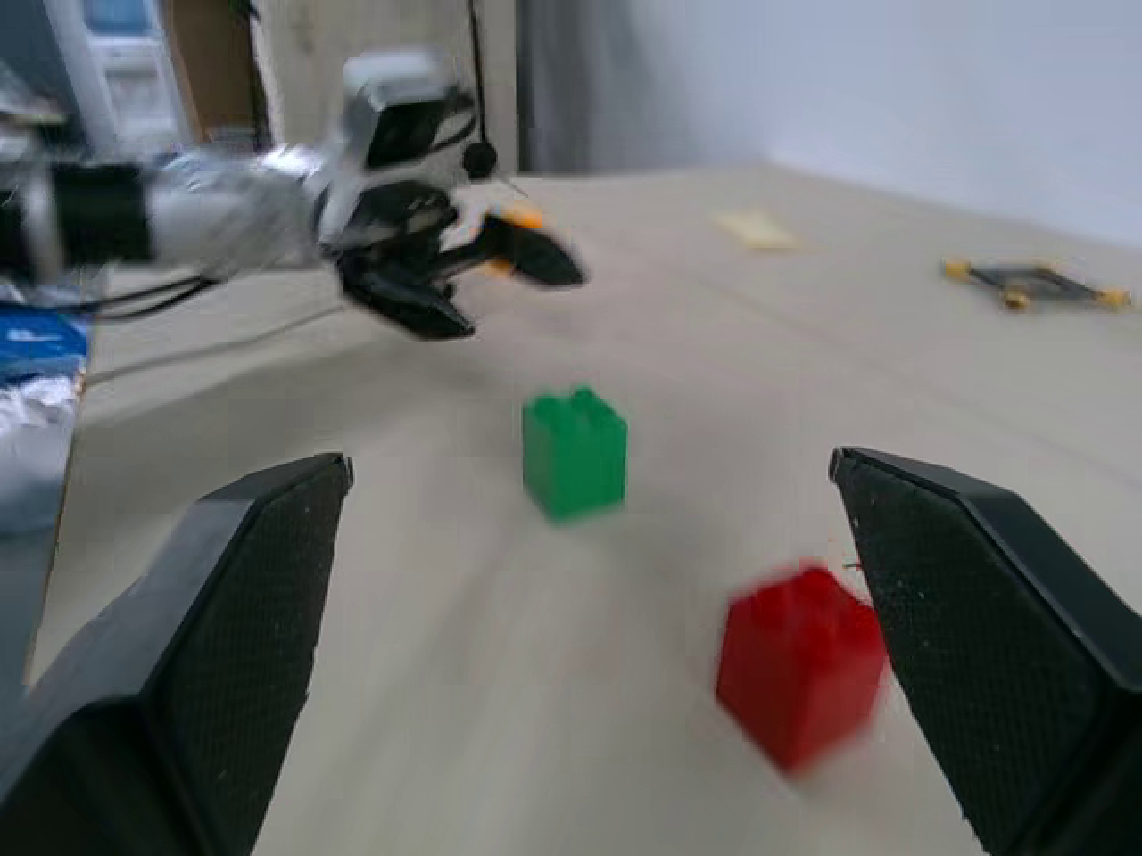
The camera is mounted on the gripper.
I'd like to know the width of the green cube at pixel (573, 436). 4.0 cm
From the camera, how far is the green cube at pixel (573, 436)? 25.8 cm
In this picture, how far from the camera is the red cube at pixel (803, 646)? 17.2 cm
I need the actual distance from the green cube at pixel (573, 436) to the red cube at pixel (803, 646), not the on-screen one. 11.4 cm
